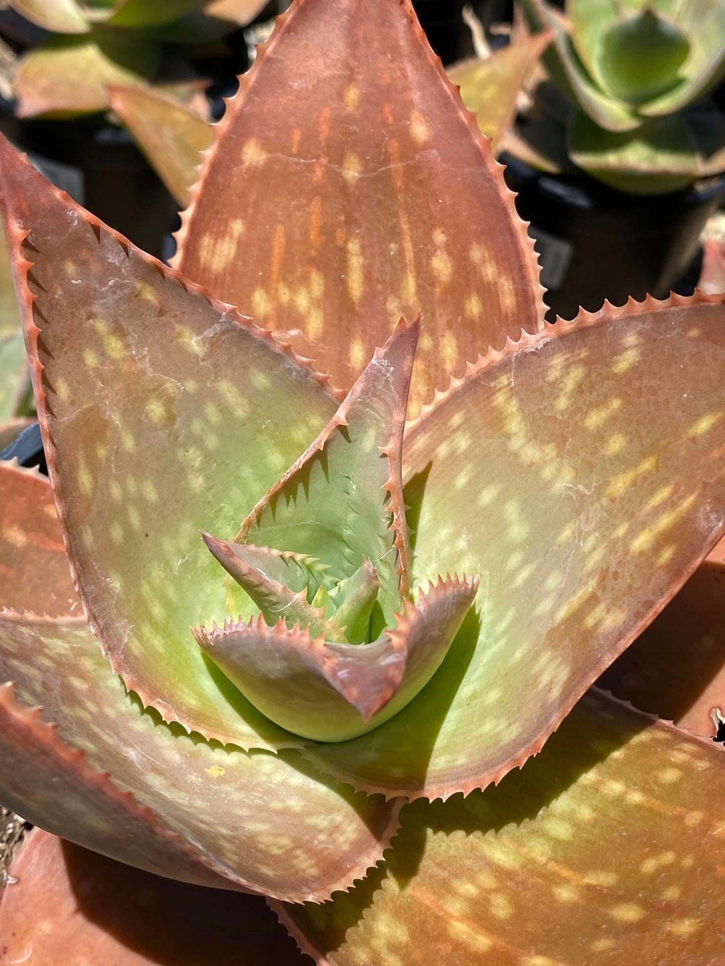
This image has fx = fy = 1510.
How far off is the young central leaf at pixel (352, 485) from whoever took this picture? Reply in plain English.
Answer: The young central leaf at pixel (352, 485) is at a depth of 0.320 m.
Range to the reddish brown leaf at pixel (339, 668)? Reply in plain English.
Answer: The distance from the camera to the reddish brown leaf at pixel (339, 668) comes out to 0.272 m.
